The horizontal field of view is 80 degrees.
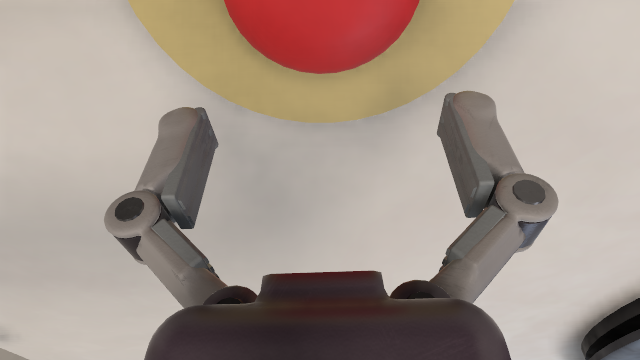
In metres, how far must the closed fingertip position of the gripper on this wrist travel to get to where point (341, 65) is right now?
0.02

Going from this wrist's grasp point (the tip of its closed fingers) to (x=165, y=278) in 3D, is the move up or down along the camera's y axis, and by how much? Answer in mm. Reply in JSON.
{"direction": "down", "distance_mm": 41}

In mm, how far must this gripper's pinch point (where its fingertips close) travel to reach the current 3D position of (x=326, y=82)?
46

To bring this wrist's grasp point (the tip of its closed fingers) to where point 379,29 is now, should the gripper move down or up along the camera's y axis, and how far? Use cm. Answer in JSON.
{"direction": "up", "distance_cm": 2.7}

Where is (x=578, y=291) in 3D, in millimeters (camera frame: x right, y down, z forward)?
(251, 108, 373)

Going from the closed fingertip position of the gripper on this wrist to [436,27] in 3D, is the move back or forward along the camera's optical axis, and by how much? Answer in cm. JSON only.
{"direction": "forward", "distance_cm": 2.2}

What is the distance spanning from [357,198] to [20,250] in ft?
0.90

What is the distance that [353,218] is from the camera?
27.4 centimetres

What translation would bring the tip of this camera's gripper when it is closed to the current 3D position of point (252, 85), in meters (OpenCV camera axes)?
(-0.030, -0.020, 0.042)

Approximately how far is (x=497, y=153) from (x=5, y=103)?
227mm

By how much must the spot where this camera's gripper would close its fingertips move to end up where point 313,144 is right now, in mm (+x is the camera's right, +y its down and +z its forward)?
(-5, -1, 97)

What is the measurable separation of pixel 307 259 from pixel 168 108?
176mm

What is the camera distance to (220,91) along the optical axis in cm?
16.3

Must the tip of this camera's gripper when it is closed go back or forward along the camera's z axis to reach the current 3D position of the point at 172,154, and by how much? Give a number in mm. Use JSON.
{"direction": "back", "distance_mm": 18}

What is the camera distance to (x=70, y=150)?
21.9cm

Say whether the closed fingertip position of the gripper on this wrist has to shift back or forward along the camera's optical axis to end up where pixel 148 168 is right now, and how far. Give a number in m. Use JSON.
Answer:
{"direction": "back", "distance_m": 0.019}

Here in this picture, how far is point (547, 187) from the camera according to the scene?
8.6 centimetres

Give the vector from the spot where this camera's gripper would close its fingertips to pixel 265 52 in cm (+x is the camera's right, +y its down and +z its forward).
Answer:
(-1.9, -2.3, 0.8)

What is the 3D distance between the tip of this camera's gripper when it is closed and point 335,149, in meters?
0.10

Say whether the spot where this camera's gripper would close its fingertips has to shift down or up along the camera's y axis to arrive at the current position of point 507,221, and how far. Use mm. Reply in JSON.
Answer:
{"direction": "down", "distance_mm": 28}
